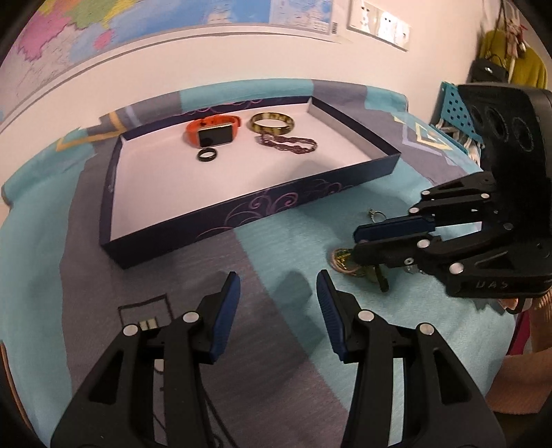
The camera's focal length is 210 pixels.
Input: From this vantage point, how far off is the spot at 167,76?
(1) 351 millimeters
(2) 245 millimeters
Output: 2
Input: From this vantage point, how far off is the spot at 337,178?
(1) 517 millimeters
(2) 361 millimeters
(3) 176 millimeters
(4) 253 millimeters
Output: 3
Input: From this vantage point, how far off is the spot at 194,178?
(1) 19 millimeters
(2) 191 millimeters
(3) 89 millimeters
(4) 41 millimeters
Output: 2
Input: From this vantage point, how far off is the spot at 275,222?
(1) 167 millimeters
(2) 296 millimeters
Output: 1
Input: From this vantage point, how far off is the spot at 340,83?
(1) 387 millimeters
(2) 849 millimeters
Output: 1
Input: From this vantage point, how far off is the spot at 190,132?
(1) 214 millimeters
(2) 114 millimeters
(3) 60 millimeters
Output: 1
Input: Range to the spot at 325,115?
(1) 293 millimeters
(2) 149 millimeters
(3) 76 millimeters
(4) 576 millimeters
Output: 1
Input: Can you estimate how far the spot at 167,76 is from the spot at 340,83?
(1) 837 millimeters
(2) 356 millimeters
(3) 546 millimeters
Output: 2
